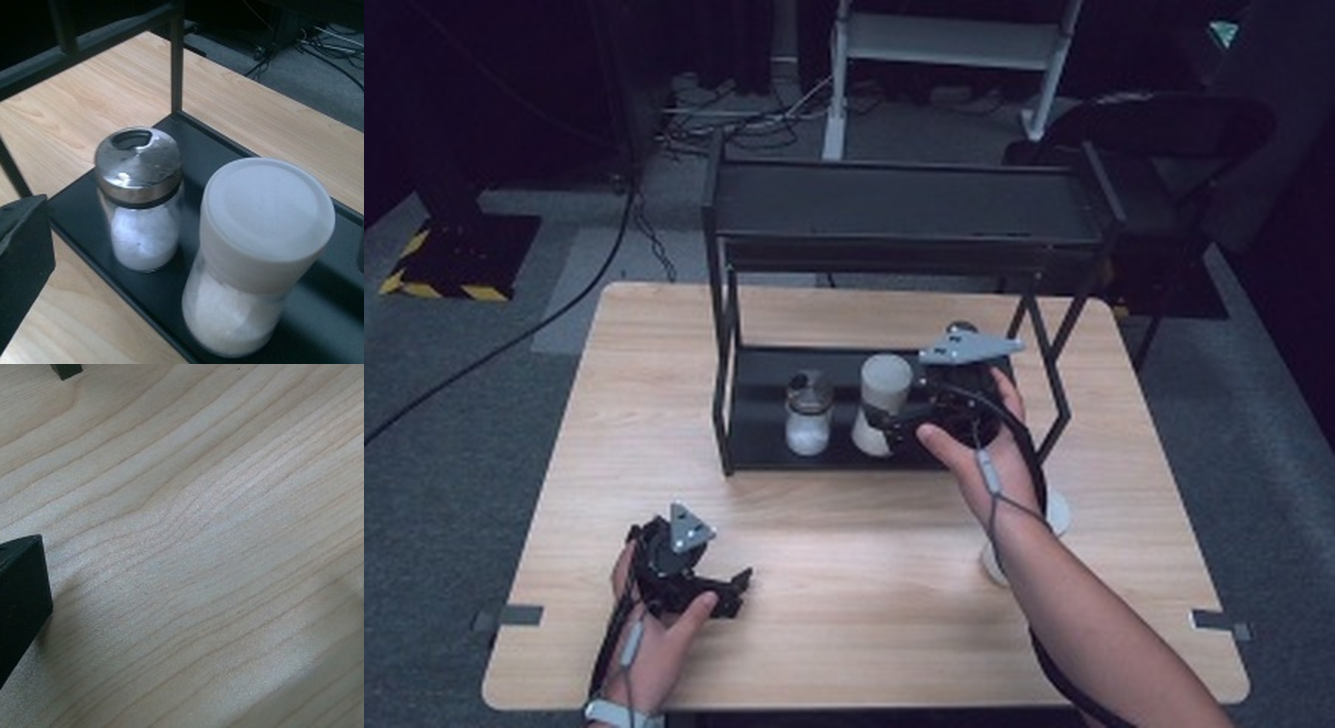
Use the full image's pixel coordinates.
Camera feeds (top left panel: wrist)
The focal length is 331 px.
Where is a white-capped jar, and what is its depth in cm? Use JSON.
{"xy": [260, 251], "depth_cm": 12.6}
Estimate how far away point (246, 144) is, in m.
0.373
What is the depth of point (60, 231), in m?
0.283
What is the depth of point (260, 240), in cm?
12.7
